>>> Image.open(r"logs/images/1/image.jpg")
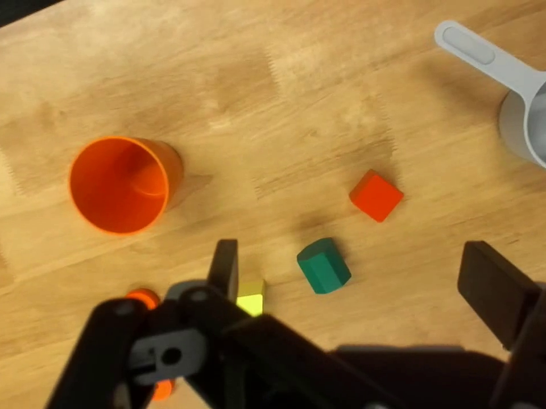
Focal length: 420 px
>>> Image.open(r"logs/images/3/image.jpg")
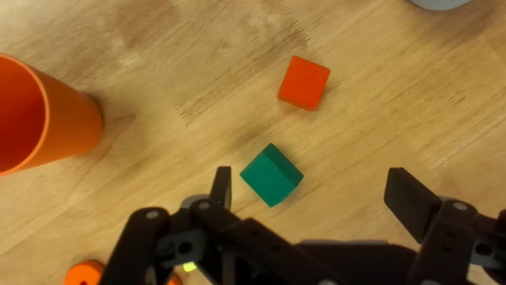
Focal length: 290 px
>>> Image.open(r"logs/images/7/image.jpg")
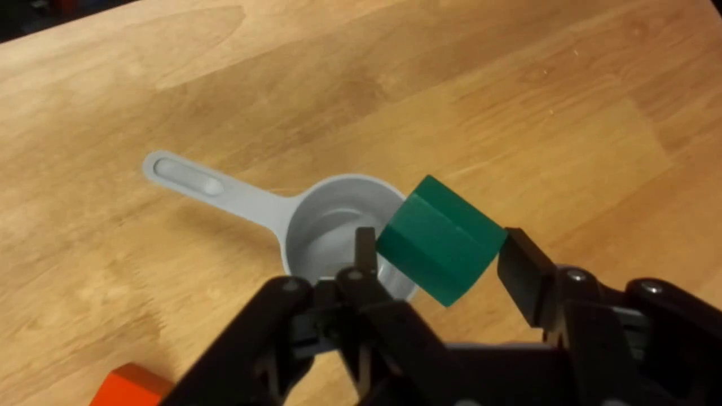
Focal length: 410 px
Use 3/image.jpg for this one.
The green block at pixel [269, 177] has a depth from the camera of 9 inches.
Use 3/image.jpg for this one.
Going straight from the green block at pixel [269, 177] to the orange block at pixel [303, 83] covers 3 inches.
